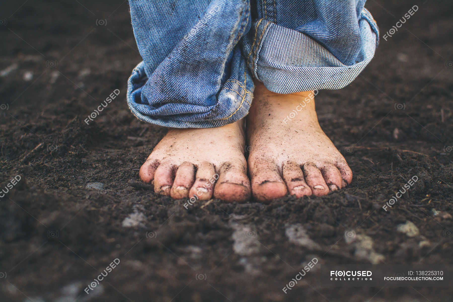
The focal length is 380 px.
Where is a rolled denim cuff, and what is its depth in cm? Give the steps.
Pixel: (305, 58)
Endpoints: (248, 61), (373, 54)
Size in pixels = sqrt((373 - 248)^2 + (61 - 54)^2) = 125 px
Real size ≈ 9.0 cm
Distance = focal length * real size / size in pixels = 380 * 9.0 / 125 = 27.4 cm
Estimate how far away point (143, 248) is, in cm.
20.3
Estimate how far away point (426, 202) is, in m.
0.243
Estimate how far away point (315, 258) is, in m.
0.199
